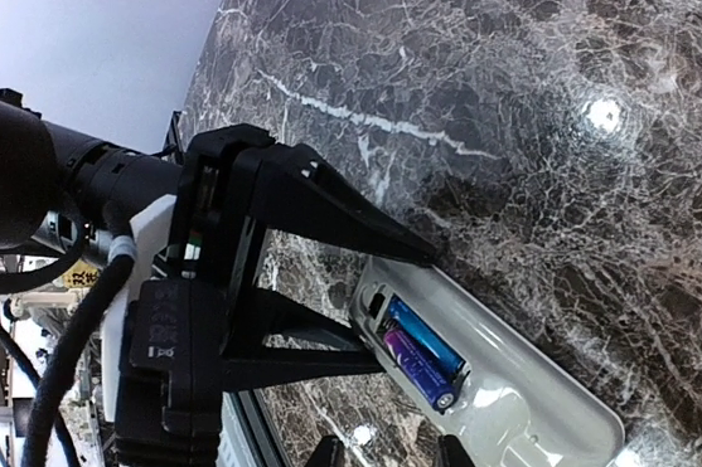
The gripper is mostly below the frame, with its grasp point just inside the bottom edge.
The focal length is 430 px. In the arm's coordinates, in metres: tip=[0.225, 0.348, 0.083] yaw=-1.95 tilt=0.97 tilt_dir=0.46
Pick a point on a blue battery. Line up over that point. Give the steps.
Blue battery: at (449, 363)
Where the gripper would land: (510, 409)
Offset right in the picture ≈ -0.025 m
Offset up in the picture ≈ 0.014 m
Picture right, in the arm's axes = (cos(yaw), sin(yaw)) = (cos(-1.95), sin(-1.95)) = (-0.370, -0.929)
Picture up, in the arm's axes = (-sin(yaw), cos(yaw)) = (0.929, -0.370)
Move = offset right × picture right + offset up × picture up = -0.025 × (-0.370, -0.929) + 0.014 × (0.929, -0.370) = (0.022, 0.018) m
New position = tip + move = (0.225, 0.348) + (0.022, 0.018) = (0.247, 0.366) m
Length of the move = √(0.022² + 0.018²) = 0.028 m
Already lined up (within 0.02 m)? 0.028 ≥ 0.02, so no
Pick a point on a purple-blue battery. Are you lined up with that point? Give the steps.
Purple-blue battery: at (421, 371)
Where the gripper would land: (510, 409)
Offset right in the picture ≈ -0.036 m
Offset up in the picture ≈ 0.009 m
Picture right, in the arm's axes = (cos(yaw), sin(yaw)) = (cos(-1.95), sin(-1.95)) = (-0.370, -0.929)
Picture up, in the arm's axes = (-sin(yaw), cos(yaw)) = (0.929, -0.370)
Move = offset right × picture right + offset up × picture up = -0.036 × (-0.370, -0.929) + 0.009 × (0.929, -0.370) = (0.022, 0.030) m
New position = tip + move = (0.225, 0.348) + (0.022, 0.030) = (0.247, 0.378) m
Length of the move = √(0.022² + 0.030²) = 0.037 m
Lined up (within 0.02 m)? 0.037 ≥ 0.02, so no
